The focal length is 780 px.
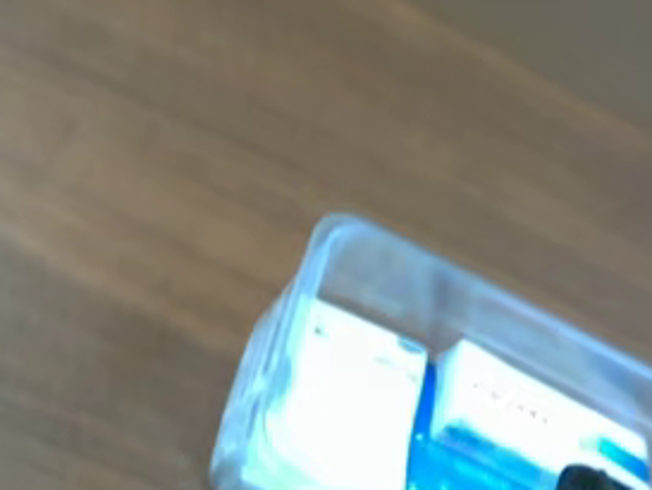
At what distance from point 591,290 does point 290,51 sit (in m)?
0.274

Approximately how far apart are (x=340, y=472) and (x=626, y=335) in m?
0.298

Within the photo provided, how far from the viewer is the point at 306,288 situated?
347mm

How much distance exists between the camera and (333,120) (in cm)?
55.7

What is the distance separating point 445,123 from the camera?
61.3 cm

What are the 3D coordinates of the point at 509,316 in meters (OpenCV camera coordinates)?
(0.088, 0.035, 0.405)

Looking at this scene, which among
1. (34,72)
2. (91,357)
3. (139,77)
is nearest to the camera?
(91,357)

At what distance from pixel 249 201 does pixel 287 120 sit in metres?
0.082

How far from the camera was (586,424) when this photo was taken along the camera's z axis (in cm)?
43.6

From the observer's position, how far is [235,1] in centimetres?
57.3

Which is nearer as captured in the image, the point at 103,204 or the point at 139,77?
the point at 103,204

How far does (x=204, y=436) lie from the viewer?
39.1 cm

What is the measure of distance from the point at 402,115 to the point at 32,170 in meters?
0.287

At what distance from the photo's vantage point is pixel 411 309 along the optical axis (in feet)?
1.376

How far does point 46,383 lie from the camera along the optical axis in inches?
14.26

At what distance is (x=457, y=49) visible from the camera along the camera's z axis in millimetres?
672

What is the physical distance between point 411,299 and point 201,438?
12.8 centimetres

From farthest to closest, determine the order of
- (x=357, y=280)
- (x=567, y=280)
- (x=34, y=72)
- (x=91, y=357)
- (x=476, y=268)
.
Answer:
(x=567, y=280) → (x=476, y=268) → (x=34, y=72) → (x=357, y=280) → (x=91, y=357)

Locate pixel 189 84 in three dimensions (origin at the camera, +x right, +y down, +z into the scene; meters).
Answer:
(-0.091, -0.107, 0.508)

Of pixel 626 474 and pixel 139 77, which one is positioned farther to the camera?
pixel 139 77

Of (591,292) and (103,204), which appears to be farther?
(591,292)

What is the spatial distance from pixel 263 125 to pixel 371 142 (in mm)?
84

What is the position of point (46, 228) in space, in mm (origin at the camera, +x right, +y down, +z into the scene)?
(-152, -9, 404)
